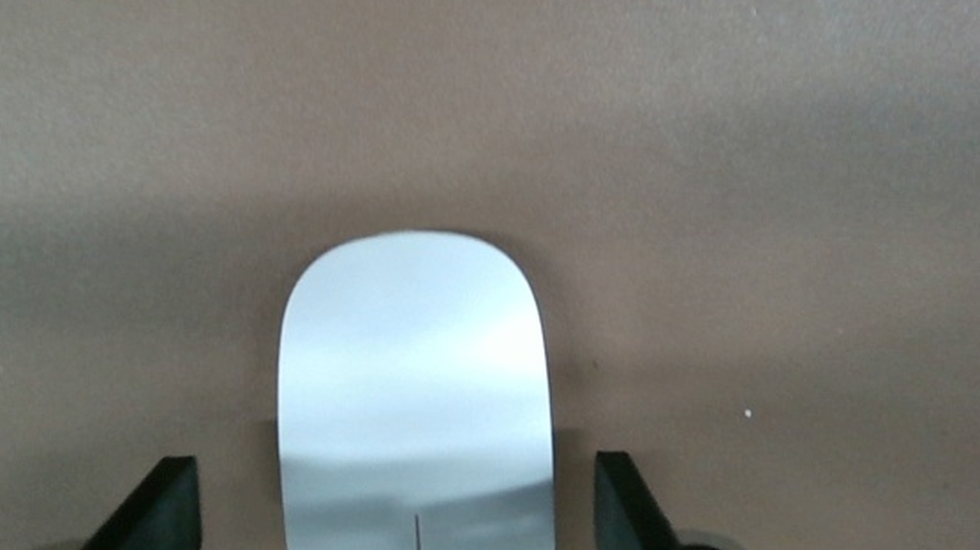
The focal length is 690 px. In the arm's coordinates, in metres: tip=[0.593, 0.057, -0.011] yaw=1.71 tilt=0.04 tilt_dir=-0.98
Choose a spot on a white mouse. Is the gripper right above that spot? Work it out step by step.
White mouse: at (416, 434)
Going straight down, the gripper lands at: (399, 468)
Offset right in the image: about 0.005 m
Offset up in the image: about 0.014 m
Image right, in the arm's axes = (cos(yaw), sin(yaw)) = (cos(1.71), sin(1.71)) = (-0.139, 0.990)
Image up, in the arm's axes = (-sin(yaw), cos(yaw)) = (-0.990, -0.139)
Move = offset right * image right + offset up * image up = 0.005 * (-0.139, 0.990) + 0.014 * (-0.990, -0.139) = (-0.015, 0.003) m
Goal = tip + move = (0.593, 0.057) + (-0.015, 0.003) = (0.578, 0.060) m
Length of the move = sqrt((-0.015)^2 + 0.003^2) = 0.015 m
Lined up (within 0.02 m)? 0.015 < 0.02, so yes
